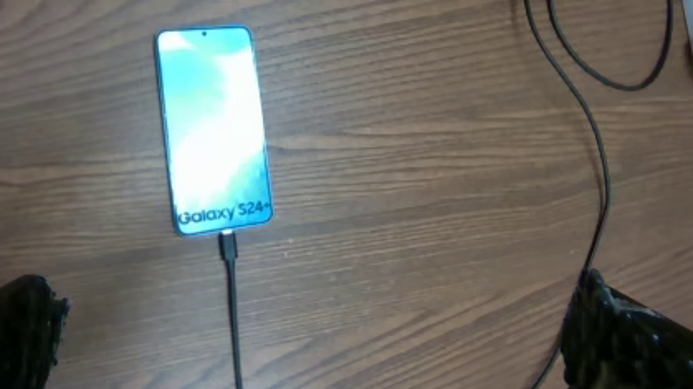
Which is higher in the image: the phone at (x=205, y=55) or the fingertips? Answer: The phone at (x=205, y=55)
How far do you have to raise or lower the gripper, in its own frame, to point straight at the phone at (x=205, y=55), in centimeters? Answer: Down 7cm
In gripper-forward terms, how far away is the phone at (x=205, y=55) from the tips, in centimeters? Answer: About 32cm
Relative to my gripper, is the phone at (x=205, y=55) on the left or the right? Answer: Left
